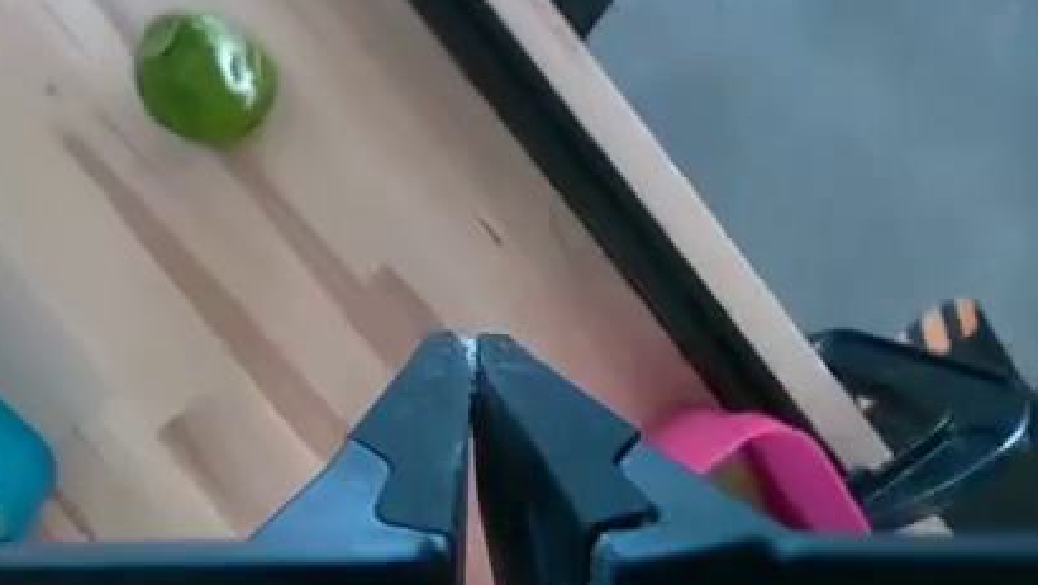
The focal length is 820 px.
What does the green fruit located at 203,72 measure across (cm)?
4.9 centimeters.
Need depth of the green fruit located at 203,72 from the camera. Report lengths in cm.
27.5 centimeters.
